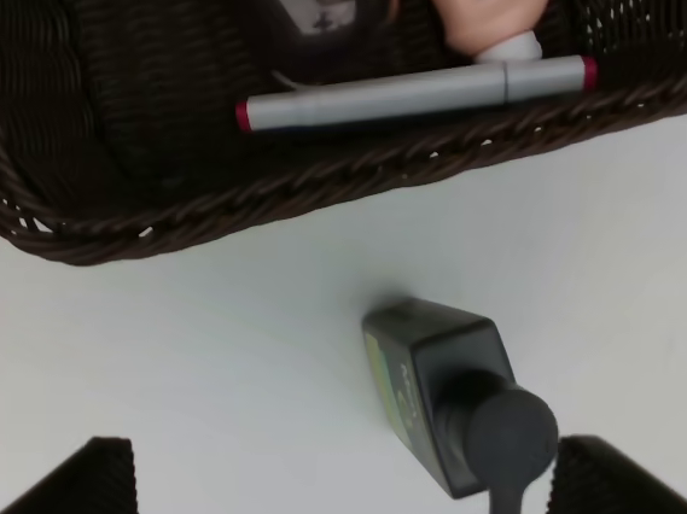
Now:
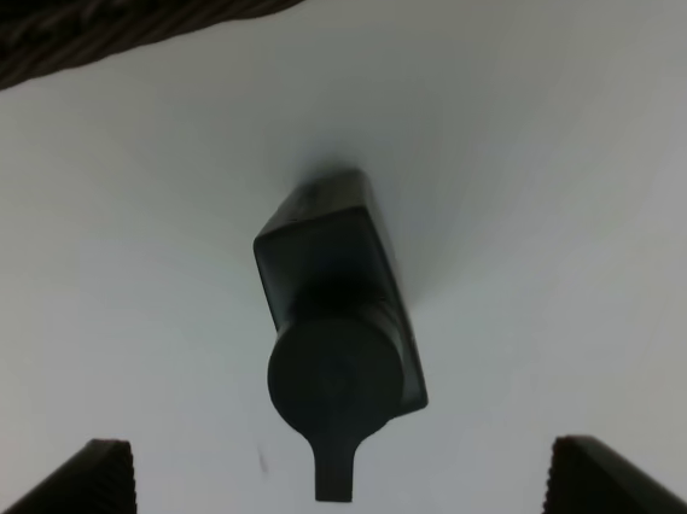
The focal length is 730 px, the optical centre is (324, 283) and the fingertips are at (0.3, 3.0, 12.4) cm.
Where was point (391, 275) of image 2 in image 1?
[511, 370]
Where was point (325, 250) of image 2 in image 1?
[464, 352]
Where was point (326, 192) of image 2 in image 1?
[419, 312]
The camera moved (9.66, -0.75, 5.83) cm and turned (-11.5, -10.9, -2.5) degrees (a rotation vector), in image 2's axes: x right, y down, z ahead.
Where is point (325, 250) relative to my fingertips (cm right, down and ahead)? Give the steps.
Same point in image 1: (464, 352)
Lens distortion: small
With the camera's turn undone = (464, 352) rotated by (11.5, 10.9, 2.5) degrees = (616, 214)
Disparity in x = 616 - 325 = 291 px
Pixels from centre = 616 - 324 = 292 px
Depth = (focal length * move right - pixels from centre * move ahead) / disparity = (730 * 9.66 - 292 * 5.83) / 291 = (7051.8 - 1702.36) / 291 = 5349.44 / 291 = 18.4 cm
Right of the camera = (x - centre x) * depth / focal length = (325 - 324) * 18.4 / 730 = 0.0 cm
Down from the camera = (y - centre y) * depth / focal length = (250 - 283) * 18.4 / 730 = -0.8 cm
Offset = (right, down, depth) - fingertips = (0.0, -0.8, 18.4) - (0.3, 3.0, 12.4) = (-0.3, -3.8, 6.0) cm
Between the fingers? no
